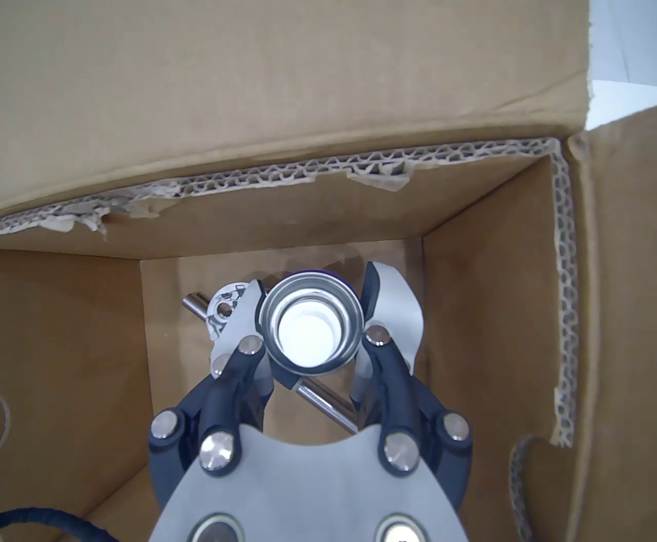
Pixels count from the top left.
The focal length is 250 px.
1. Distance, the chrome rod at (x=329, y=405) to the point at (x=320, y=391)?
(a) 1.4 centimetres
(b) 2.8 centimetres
(a)
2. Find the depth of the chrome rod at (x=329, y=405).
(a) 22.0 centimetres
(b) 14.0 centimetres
(a)
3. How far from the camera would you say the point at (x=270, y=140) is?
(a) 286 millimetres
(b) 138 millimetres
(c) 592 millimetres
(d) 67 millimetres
(d)
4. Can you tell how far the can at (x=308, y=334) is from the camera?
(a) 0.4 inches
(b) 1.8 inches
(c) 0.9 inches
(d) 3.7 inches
(d)
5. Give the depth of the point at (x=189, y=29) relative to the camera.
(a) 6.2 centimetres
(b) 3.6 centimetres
(a)
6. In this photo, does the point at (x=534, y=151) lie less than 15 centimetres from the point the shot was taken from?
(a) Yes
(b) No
(a)
